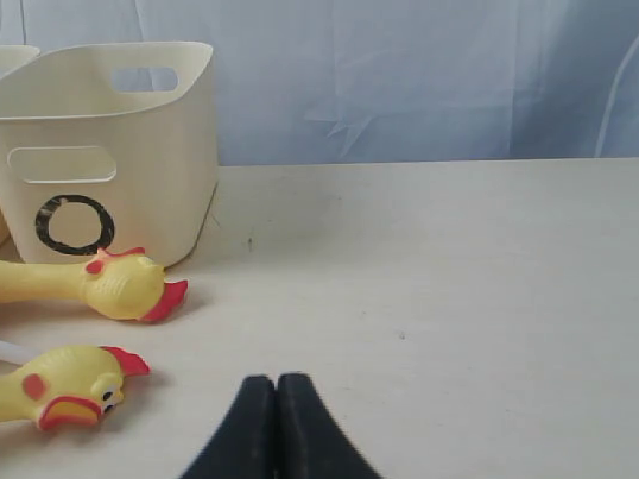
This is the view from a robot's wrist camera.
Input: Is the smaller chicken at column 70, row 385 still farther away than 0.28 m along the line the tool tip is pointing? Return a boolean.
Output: false
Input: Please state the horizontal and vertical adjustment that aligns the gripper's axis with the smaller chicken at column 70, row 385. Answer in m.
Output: The gripper should go 0.116 m to the left and 0.115 m down.
